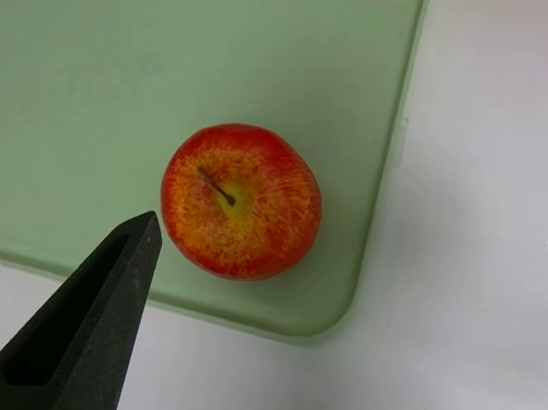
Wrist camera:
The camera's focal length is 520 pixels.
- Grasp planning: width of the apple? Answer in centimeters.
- 7.5 cm.
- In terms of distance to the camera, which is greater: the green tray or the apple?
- The green tray.
